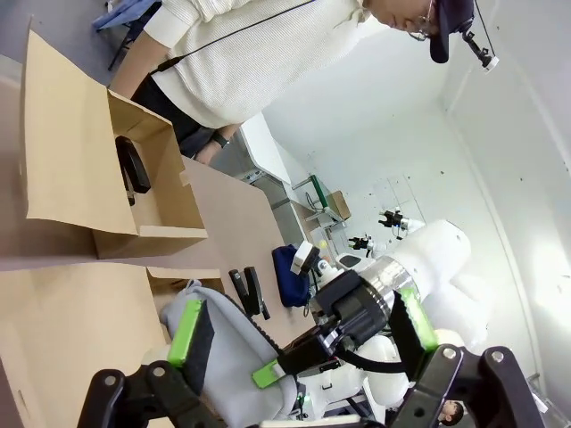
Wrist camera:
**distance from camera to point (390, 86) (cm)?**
From the viewpoint of this photo, point (390, 86) is 304.5 centimeters away.

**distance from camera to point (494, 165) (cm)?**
From the viewpoint of this photo, point (494, 165) is 291.6 centimeters away.

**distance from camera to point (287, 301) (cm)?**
From the viewpoint of this photo, point (287, 301) is 94.7 centimeters away.

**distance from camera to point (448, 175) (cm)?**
From the viewpoint of this photo, point (448, 175) is 336.6 centimeters away.

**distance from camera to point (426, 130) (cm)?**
From the viewpoint of this photo, point (426, 130) is 350.3 centimeters away.

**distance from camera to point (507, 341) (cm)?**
From the viewpoint of this photo, point (507, 341) is 291.3 centimeters away.

